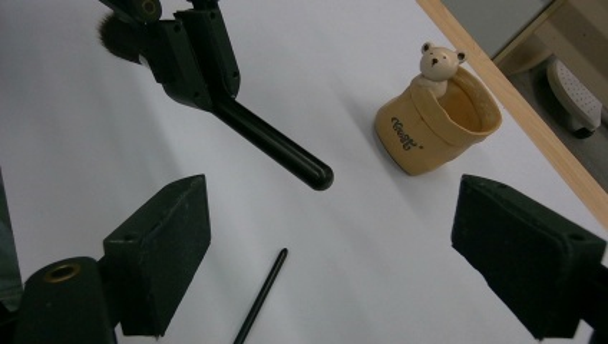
Which has the narrower real-world width, the black handle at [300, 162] or the tan bag-shaped pot at [429, 126]? -> The black handle.
To end up at the black handle, does the small bear have to move farther from the camera or closer to it? -> Closer.
which way does the black handle need to move to get to the small bear? left or right? -> Right.
Given the black handle, is the tan bag-shaped pot at [429, 126] left or right of it in the image? -> Right.
